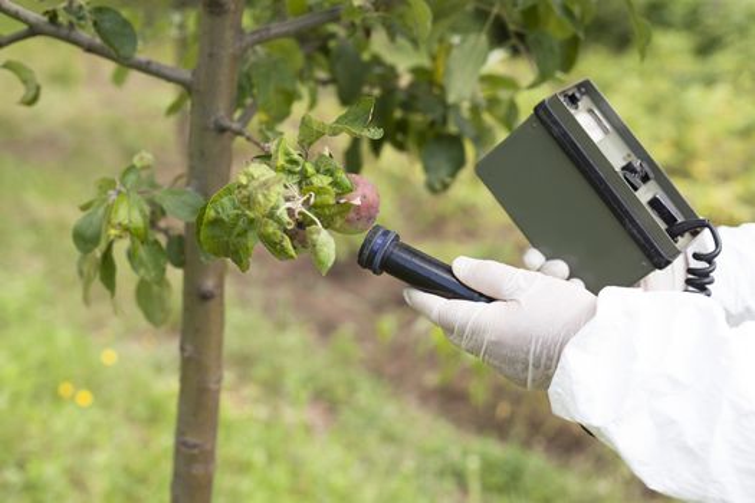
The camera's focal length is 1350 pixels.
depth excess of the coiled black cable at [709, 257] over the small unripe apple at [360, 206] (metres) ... 0.3
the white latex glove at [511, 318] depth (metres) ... 1.3
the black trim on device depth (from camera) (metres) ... 1.2
